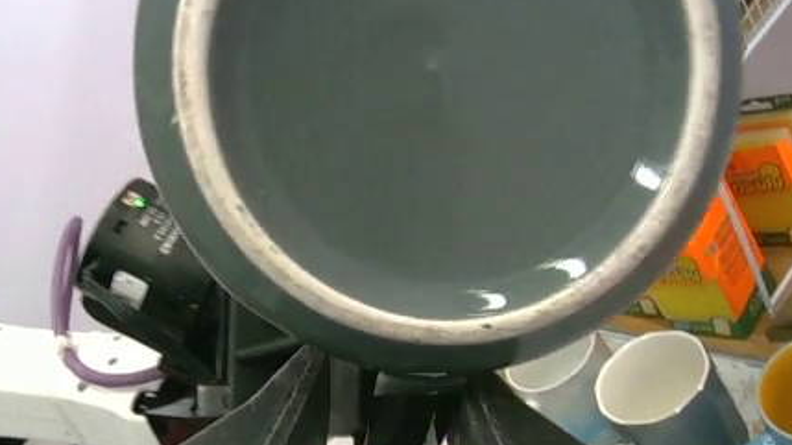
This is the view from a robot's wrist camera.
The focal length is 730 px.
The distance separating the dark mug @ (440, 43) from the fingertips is six centimetres.
